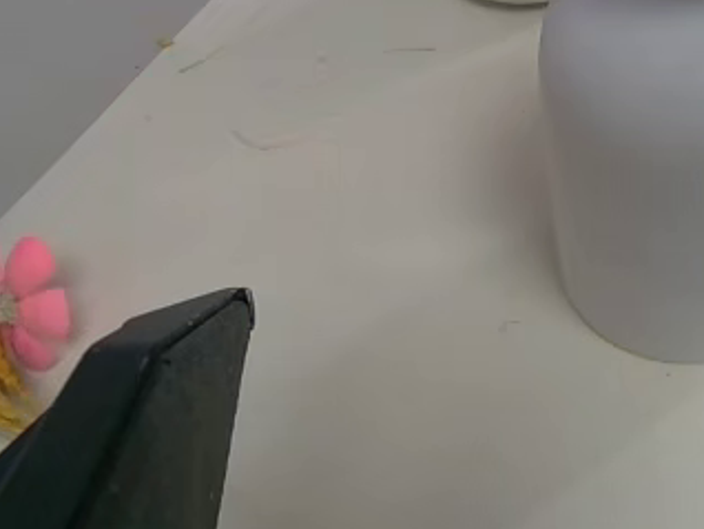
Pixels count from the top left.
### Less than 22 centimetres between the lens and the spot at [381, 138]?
nope

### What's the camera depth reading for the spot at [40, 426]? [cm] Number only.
7.2

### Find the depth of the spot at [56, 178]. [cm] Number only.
36.3

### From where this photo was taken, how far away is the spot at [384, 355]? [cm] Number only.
27.7

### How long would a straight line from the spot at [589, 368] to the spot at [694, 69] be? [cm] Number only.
11.2

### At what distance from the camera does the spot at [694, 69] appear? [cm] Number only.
17.0

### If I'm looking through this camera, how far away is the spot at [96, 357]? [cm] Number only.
8.0

